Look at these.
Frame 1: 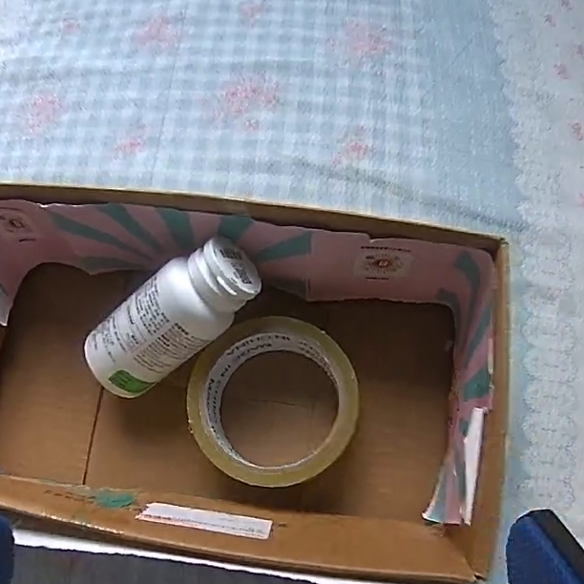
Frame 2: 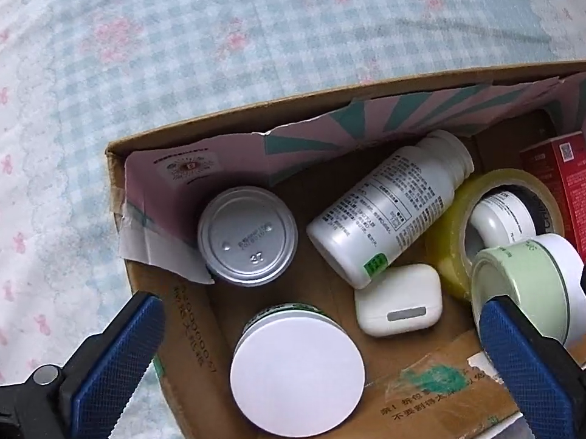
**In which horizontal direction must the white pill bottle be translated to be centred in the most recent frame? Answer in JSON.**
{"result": "left"}

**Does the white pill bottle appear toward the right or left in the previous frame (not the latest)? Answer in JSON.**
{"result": "left"}

